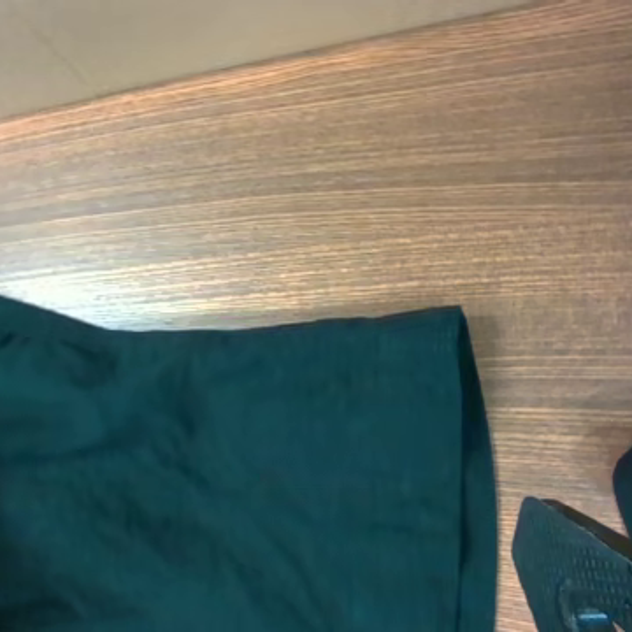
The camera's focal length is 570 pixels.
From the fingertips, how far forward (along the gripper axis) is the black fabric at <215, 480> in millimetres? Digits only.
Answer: 186
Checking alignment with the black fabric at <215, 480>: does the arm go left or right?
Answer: left
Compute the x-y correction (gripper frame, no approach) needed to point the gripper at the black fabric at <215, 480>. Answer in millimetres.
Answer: left 24 and down 151
